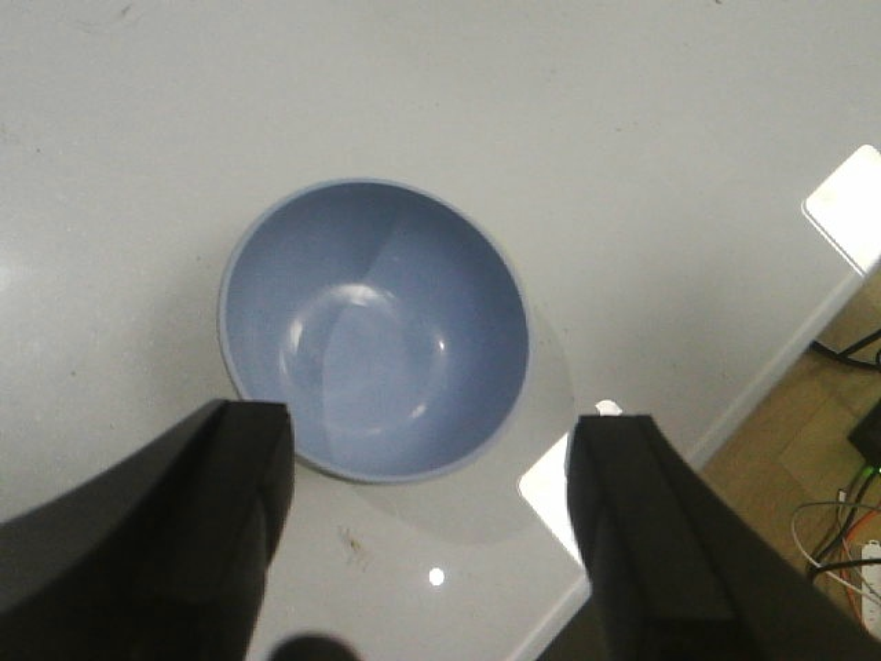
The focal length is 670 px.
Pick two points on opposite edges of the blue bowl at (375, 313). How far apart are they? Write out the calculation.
True size: about 13.4 cm
Opposite edges: (262, 216), (488, 442)
Size in pixels = sqrt((488 - 262)^2 + (442 - 216)^2) = 320 px
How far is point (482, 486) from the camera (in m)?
0.343
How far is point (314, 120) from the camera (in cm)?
38.0
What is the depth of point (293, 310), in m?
0.322
